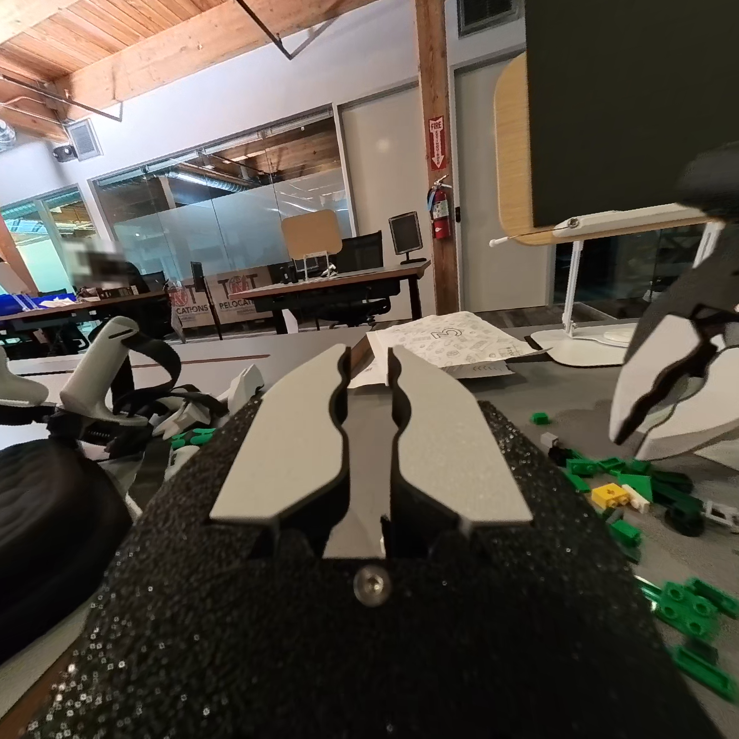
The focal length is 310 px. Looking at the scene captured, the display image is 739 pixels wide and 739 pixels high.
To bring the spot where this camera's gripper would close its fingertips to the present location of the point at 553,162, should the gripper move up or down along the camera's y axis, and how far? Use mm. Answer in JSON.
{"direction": "up", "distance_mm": 247}

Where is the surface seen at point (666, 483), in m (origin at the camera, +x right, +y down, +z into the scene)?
(0.186, 0.072, 0.195)

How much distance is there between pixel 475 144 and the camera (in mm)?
3206

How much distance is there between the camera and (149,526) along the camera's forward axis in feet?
0.201

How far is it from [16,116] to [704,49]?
6.167 meters

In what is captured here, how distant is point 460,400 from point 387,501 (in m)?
0.155

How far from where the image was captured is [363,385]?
0.429 m

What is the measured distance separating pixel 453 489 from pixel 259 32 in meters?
4.793

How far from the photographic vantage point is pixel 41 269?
4784 millimetres

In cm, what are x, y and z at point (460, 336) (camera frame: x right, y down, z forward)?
(12.2, -4.4, 41.4)

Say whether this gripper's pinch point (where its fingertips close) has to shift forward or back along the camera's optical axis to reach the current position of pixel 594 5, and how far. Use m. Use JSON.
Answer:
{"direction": "forward", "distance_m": 0.216}

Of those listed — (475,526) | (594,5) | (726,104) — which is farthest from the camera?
(594,5)

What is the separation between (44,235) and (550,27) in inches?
281.55

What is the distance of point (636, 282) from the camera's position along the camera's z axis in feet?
10.307

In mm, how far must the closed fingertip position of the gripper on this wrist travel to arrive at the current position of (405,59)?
4217

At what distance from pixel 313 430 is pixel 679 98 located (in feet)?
1.791

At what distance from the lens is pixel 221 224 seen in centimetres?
418.6

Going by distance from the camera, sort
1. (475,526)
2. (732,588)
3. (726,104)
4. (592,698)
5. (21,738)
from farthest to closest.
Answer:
1. (726,104)
2. (732,588)
3. (21,738)
4. (475,526)
5. (592,698)

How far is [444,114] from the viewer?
2.063 metres

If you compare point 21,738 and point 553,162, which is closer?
point 21,738

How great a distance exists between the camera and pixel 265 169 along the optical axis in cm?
379.4

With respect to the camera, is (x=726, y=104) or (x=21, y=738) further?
(x=726, y=104)

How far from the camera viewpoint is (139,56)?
3503 millimetres

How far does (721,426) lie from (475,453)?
0.191m

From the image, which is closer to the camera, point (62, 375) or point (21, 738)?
point (21, 738)

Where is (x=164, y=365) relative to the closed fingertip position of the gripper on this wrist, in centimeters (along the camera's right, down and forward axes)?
(-18.8, 0.5, 14.0)

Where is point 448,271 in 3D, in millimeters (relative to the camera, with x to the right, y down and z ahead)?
(618, -761, 2410)
